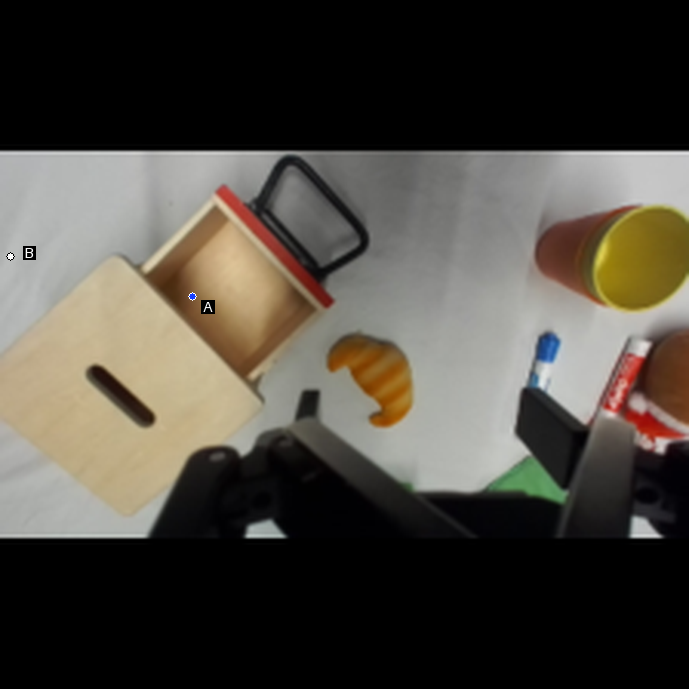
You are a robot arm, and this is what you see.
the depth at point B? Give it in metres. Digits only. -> 0.354
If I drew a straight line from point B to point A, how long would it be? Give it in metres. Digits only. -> 0.170
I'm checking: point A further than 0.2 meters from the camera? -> yes
